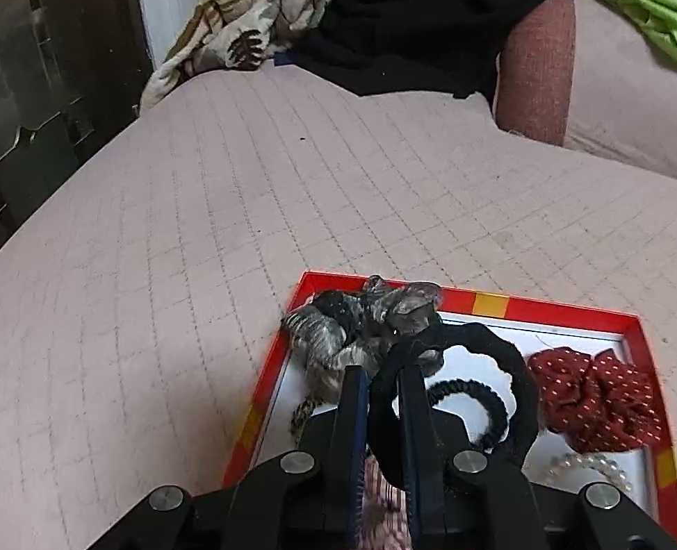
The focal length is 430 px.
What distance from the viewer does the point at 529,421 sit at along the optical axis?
0.119m

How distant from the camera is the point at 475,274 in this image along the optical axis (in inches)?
13.77

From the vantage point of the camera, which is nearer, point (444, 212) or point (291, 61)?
point (444, 212)

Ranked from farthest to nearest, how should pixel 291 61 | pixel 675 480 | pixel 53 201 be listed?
pixel 291 61 > pixel 53 201 > pixel 675 480

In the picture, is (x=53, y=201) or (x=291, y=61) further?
(x=291, y=61)

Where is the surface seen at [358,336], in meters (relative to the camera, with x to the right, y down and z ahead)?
(0.011, 0.036, 0.250)

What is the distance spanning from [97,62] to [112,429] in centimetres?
91.3

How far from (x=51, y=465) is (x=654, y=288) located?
0.529 metres

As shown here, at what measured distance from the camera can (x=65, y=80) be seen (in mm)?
740

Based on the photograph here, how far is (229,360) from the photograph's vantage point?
299 mm

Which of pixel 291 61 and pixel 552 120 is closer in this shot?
pixel 552 120

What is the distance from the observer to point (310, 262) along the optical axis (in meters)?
0.365

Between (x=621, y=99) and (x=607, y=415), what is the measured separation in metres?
0.468

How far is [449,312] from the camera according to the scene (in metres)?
0.307

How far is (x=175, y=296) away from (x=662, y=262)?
46.8 cm

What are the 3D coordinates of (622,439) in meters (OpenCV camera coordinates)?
(0.170, 0.102, 0.204)

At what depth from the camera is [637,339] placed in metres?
0.263

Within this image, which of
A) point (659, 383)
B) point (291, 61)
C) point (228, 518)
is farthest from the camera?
point (291, 61)

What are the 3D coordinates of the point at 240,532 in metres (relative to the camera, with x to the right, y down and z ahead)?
(-0.018, 0.043, 0.061)

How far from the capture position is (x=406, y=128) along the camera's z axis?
51.3 cm

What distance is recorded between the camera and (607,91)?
0.463m

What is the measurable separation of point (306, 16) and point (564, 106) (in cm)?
44.1

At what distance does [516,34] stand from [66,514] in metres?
0.736
